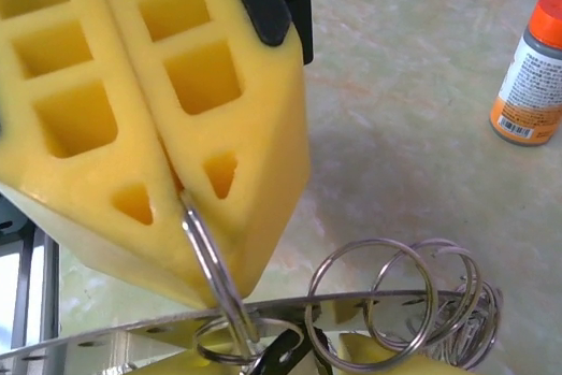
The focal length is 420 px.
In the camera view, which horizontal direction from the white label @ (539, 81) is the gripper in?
left
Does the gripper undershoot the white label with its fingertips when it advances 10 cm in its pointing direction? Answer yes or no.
yes
